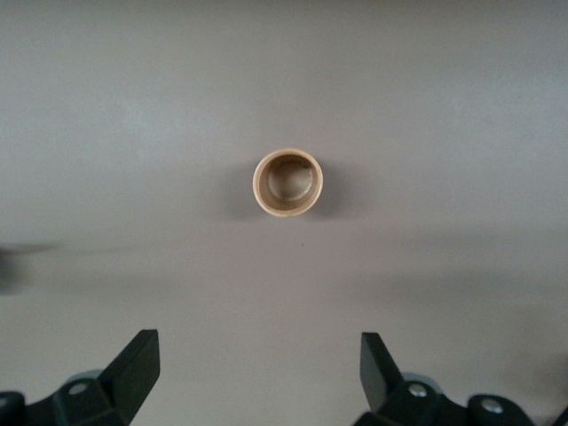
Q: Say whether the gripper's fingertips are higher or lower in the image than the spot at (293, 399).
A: higher
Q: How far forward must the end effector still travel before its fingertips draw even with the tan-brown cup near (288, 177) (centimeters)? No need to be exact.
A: 36 centimeters
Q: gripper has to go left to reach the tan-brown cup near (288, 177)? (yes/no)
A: no
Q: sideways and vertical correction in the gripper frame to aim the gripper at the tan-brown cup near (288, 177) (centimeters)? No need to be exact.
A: right by 2 centimeters, up by 7 centimeters
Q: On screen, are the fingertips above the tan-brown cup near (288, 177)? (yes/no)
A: no
